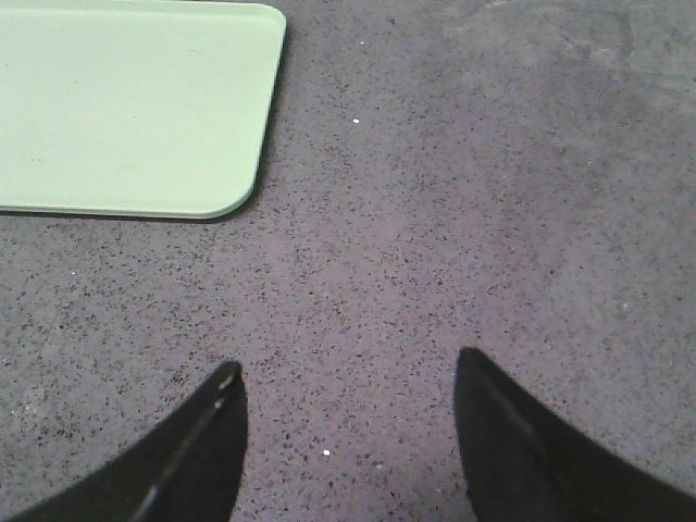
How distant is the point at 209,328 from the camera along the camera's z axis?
0.32m

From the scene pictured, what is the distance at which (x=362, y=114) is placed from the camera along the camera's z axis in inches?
17.31

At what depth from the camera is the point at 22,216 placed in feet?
1.22

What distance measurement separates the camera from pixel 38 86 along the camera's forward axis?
1.478ft

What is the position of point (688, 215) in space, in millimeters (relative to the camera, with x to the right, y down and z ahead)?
(239, -23, 375)

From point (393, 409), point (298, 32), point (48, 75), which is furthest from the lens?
point (298, 32)

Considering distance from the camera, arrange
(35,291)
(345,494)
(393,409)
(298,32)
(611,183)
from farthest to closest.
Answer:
(298,32) → (611,183) → (35,291) → (393,409) → (345,494)

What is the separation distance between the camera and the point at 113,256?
0.35 metres

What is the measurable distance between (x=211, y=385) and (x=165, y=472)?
0.03 metres

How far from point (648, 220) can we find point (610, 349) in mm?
112

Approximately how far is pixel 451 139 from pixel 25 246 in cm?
31.4

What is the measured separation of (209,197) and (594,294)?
0.26 metres

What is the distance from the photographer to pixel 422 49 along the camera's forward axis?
0.49 m

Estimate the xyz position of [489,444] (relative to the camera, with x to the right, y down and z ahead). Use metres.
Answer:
(0.025, 0.033, 0.092)

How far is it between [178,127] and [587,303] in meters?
0.32

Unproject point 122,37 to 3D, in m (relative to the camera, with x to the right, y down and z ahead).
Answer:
(-0.204, -0.194, 0.496)

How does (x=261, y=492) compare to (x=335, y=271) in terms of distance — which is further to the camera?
(x=335, y=271)

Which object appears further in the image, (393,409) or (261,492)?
(393,409)

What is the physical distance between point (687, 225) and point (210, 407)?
1.254ft

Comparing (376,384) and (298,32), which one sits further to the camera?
(298,32)

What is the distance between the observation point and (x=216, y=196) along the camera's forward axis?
377 mm

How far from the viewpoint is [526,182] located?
1.295 feet

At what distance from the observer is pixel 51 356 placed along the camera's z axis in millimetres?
310
